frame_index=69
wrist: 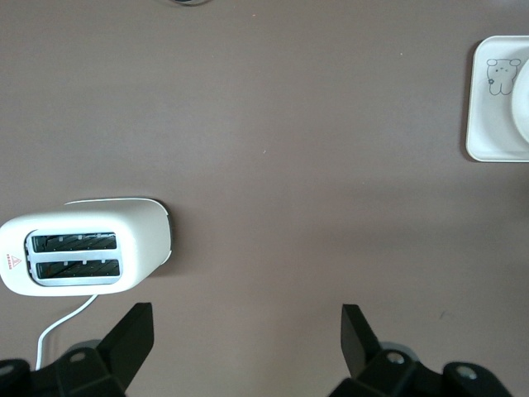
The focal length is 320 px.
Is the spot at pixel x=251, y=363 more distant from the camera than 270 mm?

yep

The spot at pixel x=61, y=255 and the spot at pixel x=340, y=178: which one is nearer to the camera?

spot at pixel x=61, y=255

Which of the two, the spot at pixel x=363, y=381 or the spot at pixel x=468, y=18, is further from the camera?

spot at pixel x=468, y=18

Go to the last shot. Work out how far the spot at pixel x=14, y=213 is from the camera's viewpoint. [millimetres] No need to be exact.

634

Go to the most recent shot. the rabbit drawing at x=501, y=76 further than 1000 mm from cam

nope

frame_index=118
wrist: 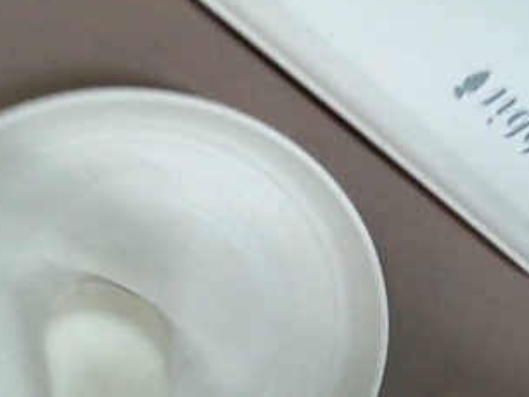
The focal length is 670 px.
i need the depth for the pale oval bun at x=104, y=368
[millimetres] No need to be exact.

253

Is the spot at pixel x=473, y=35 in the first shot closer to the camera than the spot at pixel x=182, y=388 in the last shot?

nope

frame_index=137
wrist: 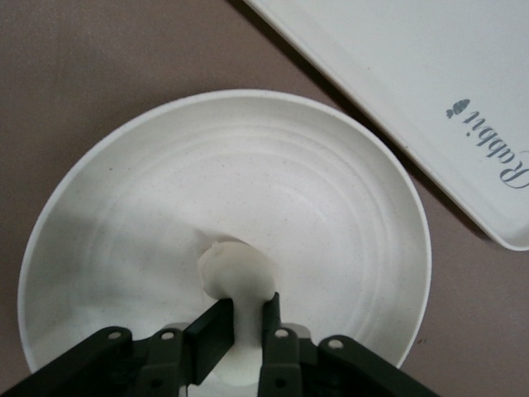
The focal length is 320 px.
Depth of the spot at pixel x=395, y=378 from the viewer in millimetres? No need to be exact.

93

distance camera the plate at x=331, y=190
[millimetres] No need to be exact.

165

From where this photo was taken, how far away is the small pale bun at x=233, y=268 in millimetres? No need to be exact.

148

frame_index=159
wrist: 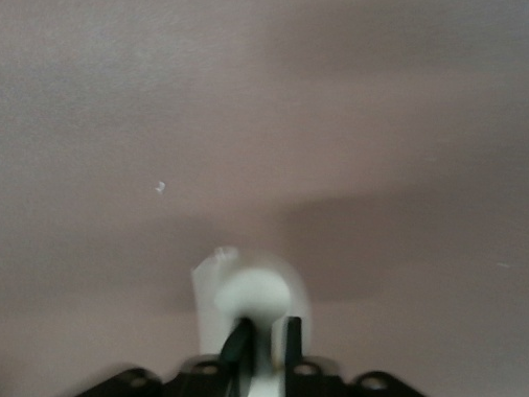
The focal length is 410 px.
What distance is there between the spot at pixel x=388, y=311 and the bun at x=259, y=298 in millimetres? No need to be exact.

104

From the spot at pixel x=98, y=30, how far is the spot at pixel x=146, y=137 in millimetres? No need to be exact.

54

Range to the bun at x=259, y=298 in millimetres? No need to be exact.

172

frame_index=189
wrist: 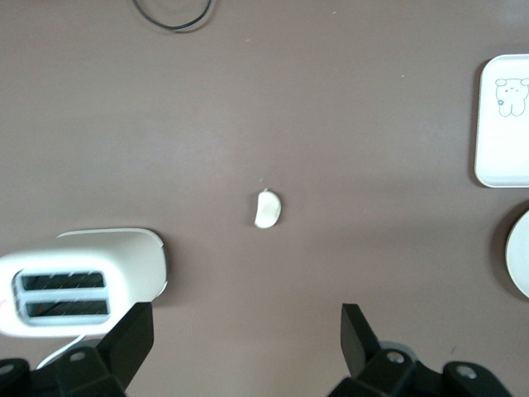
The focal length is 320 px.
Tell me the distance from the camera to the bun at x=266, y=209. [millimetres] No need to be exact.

565

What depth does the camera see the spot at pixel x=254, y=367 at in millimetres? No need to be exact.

626

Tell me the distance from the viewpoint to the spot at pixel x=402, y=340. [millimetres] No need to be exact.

602

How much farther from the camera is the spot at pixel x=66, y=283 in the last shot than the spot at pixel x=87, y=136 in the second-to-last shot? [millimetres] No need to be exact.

276

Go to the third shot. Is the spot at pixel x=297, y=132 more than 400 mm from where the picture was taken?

nope

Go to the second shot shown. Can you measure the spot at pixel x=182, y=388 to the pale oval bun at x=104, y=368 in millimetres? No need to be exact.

38

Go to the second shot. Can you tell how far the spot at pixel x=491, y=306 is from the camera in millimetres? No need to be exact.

305

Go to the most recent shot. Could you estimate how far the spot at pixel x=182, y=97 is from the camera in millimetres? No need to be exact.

578

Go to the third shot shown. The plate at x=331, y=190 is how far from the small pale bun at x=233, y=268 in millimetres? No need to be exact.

63

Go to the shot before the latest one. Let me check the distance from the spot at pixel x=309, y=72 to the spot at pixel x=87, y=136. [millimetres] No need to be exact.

118

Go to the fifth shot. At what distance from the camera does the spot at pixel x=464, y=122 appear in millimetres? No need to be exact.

554

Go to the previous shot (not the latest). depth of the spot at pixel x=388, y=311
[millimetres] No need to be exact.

237

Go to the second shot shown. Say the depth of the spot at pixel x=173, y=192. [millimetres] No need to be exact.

253

